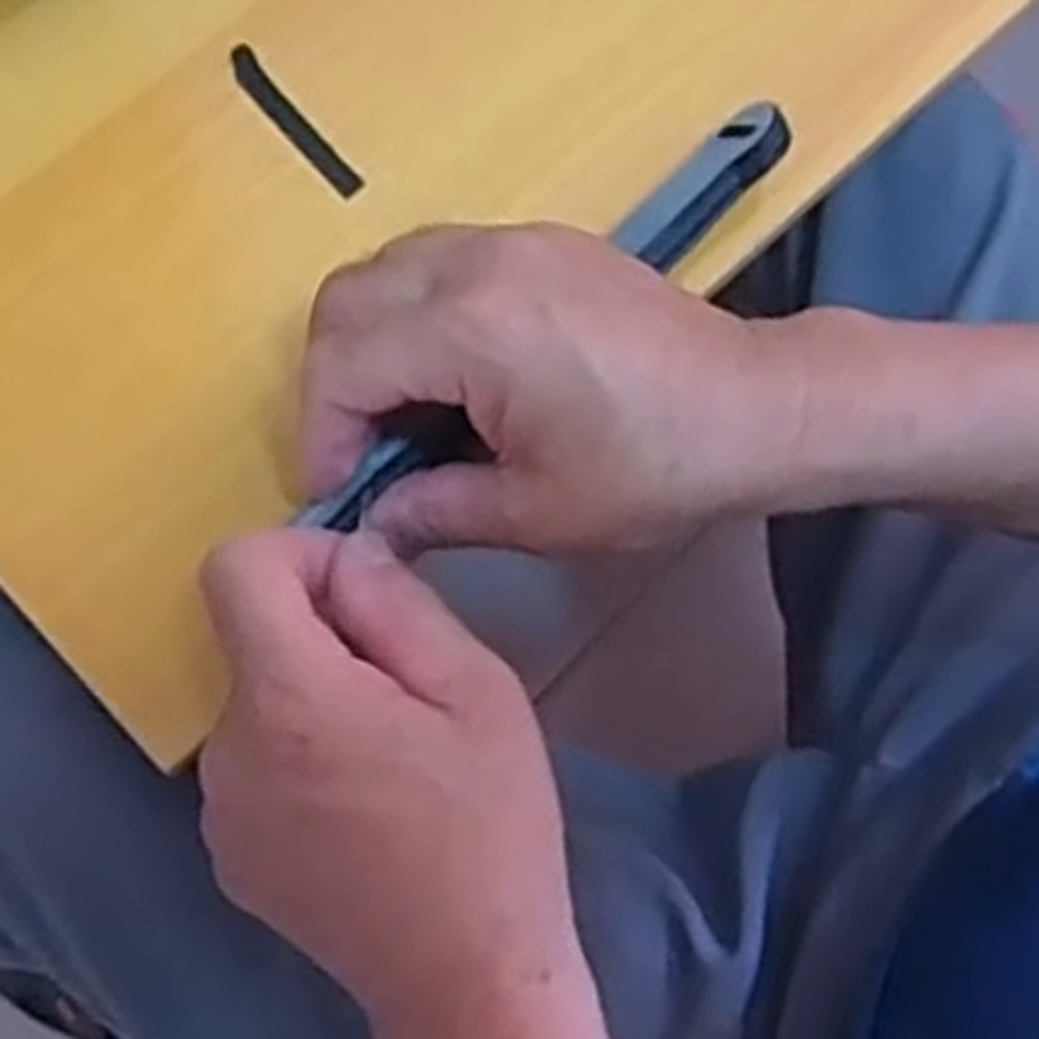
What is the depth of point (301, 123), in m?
0.451
